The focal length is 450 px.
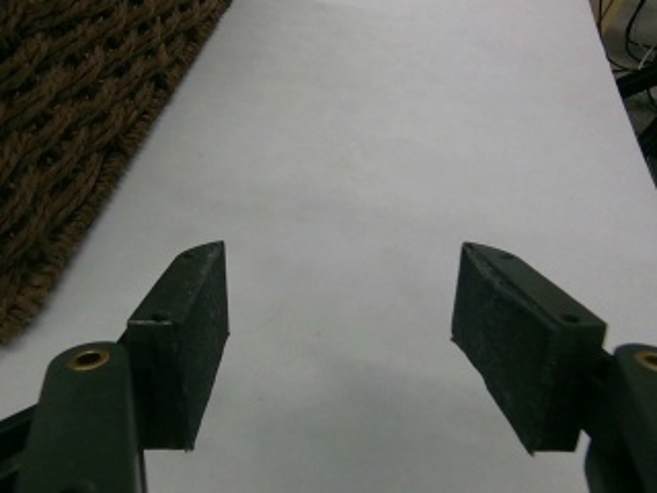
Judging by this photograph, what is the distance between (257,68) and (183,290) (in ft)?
0.59

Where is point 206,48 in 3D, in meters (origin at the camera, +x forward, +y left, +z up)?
(0.235, 0.066, 0.106)

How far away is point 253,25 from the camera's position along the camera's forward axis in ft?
0.83

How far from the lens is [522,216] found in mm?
183

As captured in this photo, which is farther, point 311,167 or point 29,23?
point 311,167

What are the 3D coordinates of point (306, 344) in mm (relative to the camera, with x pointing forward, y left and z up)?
(140, 7, -31)

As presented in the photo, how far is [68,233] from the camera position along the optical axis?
143mm

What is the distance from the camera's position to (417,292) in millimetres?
156

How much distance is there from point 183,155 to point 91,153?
4.1cm

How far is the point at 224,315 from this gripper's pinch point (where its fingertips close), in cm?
3.1

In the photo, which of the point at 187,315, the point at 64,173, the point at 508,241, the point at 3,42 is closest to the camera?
the point at 187,315

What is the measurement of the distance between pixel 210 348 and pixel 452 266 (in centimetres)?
10.6

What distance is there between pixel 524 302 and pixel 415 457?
6.8 cm

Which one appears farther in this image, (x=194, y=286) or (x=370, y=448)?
(x=370, y=448)

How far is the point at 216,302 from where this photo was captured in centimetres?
8.9

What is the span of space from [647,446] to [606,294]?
0.411 feet

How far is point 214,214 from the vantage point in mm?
167

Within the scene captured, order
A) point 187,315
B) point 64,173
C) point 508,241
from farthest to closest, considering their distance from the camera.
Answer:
point 508,241 > point 64,173 > point 187,315

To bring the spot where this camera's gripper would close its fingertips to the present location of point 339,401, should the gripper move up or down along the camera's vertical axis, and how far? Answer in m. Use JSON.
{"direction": "down", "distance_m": 0.039}

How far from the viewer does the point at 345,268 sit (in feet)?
0.52

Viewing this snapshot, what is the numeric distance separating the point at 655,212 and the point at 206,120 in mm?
196

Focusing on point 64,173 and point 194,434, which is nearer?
point 194,434

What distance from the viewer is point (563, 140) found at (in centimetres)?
21.5

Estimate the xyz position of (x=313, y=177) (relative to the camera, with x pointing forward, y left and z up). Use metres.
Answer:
(0.184, 0.007, 0.028)

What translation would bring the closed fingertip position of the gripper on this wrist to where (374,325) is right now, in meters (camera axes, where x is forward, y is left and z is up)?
(0.034, -0.013, -0.019)

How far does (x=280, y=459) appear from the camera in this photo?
0.12 m

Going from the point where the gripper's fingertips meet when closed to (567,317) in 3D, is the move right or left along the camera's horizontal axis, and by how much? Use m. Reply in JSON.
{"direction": "right", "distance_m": 0.035}
